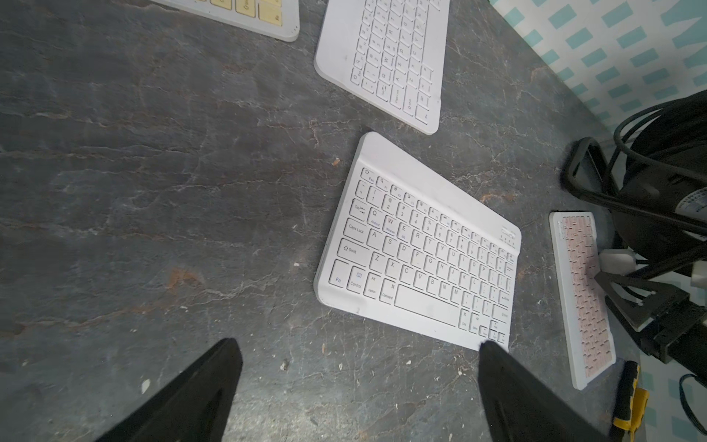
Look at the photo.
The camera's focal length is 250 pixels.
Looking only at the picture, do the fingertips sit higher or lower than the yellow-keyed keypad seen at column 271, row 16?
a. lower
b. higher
a. lower
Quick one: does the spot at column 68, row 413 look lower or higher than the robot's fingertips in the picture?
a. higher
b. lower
b. lower
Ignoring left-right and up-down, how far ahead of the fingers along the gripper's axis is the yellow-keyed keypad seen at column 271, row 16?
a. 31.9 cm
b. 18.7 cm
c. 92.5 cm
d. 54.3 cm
b. 18.7 cm
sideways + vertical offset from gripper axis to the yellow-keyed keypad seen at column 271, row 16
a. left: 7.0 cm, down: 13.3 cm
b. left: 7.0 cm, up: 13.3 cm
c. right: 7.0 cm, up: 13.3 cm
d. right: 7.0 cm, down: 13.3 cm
b. left: 7.0 cm, up: 13.3 cm
